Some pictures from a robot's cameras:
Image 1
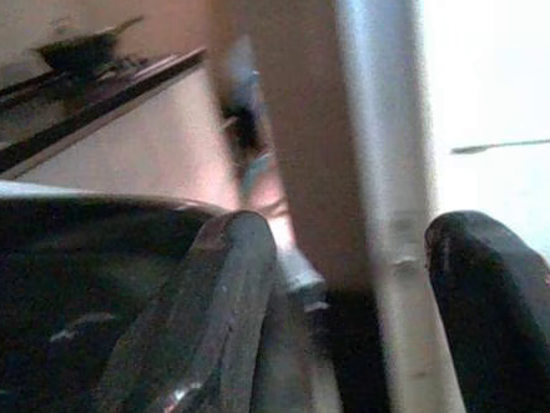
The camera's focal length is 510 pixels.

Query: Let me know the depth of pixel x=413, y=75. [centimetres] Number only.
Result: 29.8
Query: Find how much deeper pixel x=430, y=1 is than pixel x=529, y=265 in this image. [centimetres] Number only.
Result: 20.5
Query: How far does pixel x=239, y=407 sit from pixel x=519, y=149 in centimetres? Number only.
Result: 30.5
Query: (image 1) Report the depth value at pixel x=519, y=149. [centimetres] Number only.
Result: 31.9
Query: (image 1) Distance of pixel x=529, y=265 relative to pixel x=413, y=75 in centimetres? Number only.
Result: 24.6
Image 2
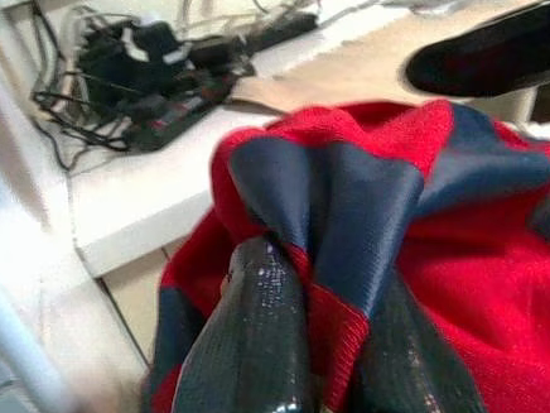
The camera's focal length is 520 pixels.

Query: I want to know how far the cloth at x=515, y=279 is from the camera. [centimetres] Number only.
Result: 11.9
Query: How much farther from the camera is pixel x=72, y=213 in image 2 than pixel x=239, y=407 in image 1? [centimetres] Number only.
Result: 43.0
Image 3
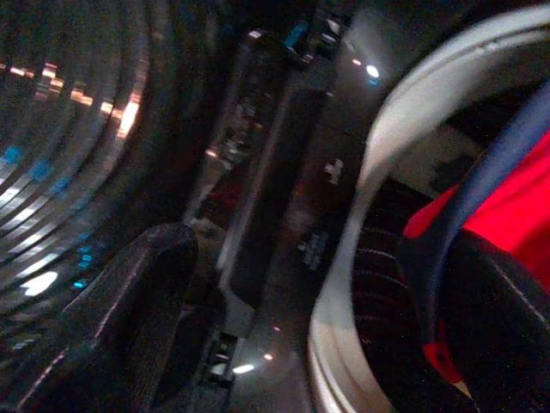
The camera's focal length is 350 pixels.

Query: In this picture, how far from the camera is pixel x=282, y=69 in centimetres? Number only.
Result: 30.0
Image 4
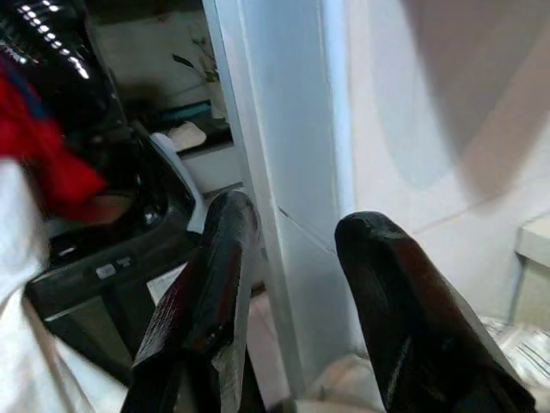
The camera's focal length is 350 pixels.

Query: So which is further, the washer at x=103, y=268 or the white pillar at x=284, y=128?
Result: washer
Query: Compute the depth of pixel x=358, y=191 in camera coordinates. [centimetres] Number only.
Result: 25.9
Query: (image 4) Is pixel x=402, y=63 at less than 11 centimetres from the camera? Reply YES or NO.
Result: NO.
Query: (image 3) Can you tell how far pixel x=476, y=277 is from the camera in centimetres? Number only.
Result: 7.5
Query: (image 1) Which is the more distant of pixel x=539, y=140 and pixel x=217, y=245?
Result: pixel x=539, y=140
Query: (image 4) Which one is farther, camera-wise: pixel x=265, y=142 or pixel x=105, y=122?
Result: pixel x=105, y=122
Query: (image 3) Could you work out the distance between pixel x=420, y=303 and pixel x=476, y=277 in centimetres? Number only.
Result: 1.9
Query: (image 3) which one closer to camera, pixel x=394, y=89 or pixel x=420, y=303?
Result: pixel x=420, y=303
